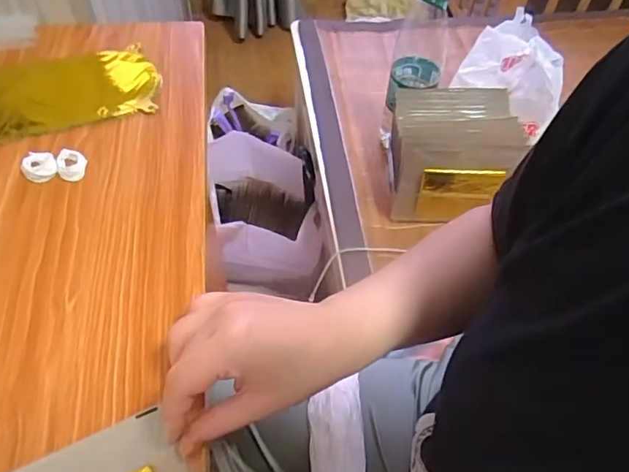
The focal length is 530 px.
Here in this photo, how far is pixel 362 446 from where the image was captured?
527mm

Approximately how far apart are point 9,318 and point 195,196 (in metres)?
0.176

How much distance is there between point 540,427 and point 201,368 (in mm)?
216

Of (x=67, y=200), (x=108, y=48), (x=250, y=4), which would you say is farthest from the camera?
(x=250, y=4)

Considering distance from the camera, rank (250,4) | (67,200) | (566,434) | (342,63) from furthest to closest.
(250,4) → (342,63) → (67,200) → (566,434)

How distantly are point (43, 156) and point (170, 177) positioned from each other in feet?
0.374

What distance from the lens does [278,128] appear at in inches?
55.68

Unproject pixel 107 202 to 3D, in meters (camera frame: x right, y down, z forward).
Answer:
(-0.183, -0.030, 0.474)

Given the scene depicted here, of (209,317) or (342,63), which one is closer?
(209,317)

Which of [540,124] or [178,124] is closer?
[178,124]

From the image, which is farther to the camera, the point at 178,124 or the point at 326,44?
the point at 326,44

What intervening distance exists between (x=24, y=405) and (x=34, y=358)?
1.31 inches

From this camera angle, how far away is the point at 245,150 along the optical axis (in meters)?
1.199

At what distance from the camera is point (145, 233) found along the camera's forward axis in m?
0.454

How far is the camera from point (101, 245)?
445 millimetres

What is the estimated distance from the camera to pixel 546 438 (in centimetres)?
32.9

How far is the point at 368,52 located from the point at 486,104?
15.50 inches

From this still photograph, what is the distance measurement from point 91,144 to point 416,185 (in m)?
0.510

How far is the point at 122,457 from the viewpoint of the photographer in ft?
1.103

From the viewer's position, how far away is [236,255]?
3.718 feet

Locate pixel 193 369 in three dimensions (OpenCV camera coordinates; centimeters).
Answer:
(-7.1, 7.8, 30.9)

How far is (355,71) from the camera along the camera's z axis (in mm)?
1121

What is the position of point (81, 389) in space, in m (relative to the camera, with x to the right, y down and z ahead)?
(-0.160, 0.105, 0.366)
